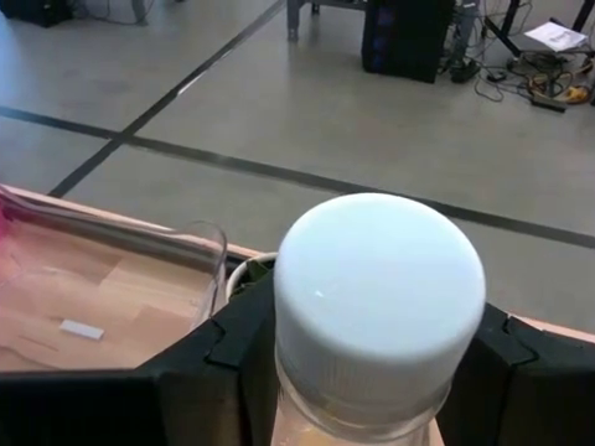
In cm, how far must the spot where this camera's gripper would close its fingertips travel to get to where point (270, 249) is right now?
146.4

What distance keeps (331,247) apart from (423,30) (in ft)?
8.443

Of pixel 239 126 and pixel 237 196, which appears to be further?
pixel 239 126

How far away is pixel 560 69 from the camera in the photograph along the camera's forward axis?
2.621 m

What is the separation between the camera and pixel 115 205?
1.741 meters

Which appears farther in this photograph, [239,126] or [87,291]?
[239,126]

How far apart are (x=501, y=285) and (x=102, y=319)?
4.665 ft

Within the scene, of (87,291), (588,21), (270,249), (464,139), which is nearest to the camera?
(87,291)

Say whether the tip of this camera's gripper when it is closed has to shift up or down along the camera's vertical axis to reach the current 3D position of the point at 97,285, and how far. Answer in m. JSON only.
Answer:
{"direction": "down", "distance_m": 0.044}

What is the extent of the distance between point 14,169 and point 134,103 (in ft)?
2.329

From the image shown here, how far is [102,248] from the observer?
43.6cm

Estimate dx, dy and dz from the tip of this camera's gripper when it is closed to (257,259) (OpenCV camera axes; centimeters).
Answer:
(-4.8, 1.2, 22.3)

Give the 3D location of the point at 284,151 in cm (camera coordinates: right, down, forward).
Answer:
(-6.2, -35.4, 201.0)

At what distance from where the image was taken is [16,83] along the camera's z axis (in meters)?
2.484

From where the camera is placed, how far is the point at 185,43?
9.511 ft

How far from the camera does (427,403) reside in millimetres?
56

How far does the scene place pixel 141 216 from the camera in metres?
1.692

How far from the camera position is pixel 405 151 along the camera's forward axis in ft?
6.623

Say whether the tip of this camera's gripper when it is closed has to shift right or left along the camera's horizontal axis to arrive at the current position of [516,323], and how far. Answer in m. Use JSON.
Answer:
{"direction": "right", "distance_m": 0.023}

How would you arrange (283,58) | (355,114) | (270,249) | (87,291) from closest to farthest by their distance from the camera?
(87,291) < (270,249) < (355,114) < (283,58)

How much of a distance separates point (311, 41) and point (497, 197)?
1.844 meters

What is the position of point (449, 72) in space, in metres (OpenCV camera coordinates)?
(0.995, -0.986, 2.580)

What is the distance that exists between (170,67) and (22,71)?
2.991 feet

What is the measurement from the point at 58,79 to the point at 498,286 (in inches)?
106.17

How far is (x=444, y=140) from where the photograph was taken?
2.093 meters

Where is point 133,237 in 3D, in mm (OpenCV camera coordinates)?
(-172, 15, 432)

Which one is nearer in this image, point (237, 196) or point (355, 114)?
point (237, 196)
